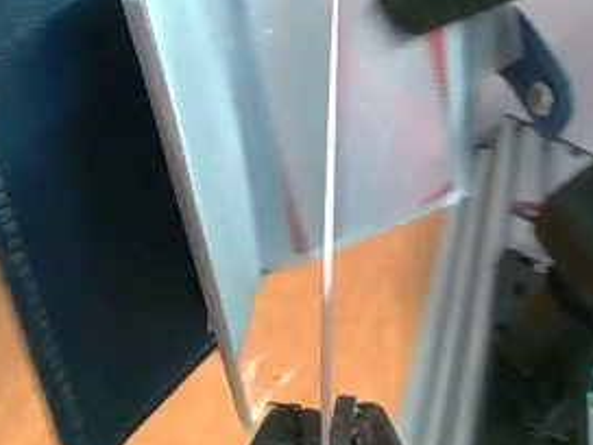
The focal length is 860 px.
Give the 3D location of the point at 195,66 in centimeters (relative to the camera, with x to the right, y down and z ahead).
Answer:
(-2.1, -3.2, 17.4)

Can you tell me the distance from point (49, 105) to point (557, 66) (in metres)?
0.140

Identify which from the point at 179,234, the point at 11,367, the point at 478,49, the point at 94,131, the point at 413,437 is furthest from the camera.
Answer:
the point at 413,437

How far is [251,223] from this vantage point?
211 mm

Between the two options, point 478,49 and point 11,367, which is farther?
point 11,367

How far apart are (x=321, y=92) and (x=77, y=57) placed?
6.7 centimetres

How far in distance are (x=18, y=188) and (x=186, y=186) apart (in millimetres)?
32

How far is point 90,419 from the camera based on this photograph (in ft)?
0.581

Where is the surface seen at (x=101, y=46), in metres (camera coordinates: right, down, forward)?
(-0.038, -0.034, 0.163)

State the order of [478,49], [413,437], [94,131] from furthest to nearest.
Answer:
[413,437] → [478,49] → [94,131]

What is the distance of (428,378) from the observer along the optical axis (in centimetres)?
52.1

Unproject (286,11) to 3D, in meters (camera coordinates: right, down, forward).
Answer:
(-0.002, -0.049, 0.194)

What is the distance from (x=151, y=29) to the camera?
0.507ft

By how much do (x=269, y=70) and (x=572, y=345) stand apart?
363mm

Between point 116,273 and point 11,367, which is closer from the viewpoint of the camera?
point 116,273

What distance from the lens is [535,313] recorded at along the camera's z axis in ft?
1.696

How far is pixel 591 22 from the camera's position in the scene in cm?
73.2

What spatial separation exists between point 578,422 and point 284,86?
39.5cm

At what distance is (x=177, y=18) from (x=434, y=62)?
8.1cm

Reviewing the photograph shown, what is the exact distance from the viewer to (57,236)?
16.2 cm

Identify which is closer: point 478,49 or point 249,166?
point 249,166

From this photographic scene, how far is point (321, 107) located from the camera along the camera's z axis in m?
0.208

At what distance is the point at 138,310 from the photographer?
190mm
